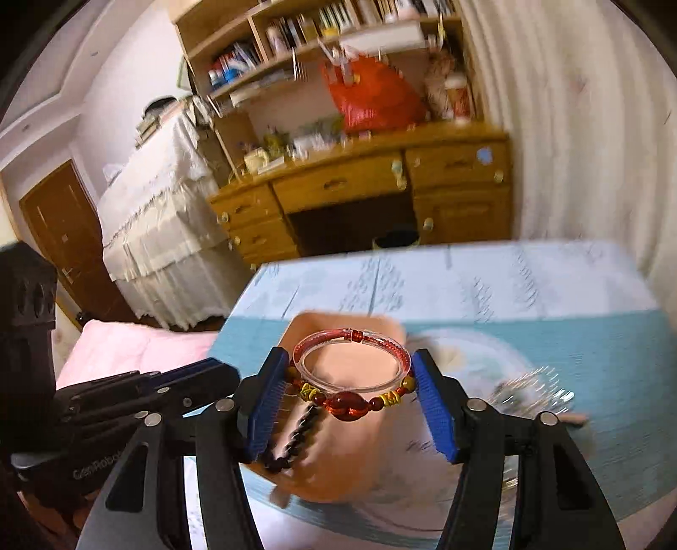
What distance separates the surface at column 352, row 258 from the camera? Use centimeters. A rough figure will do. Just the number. 40
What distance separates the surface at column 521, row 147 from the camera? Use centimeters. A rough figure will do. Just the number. 57
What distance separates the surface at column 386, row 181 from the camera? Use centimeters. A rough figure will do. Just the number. 86
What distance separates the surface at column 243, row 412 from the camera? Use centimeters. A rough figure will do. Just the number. 7
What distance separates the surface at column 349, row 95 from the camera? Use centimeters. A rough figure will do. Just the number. 81
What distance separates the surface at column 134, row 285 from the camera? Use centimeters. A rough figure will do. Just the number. 174
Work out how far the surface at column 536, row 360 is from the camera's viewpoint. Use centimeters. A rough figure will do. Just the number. 19
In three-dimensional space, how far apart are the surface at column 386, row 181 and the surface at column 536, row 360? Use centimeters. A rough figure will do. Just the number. 81
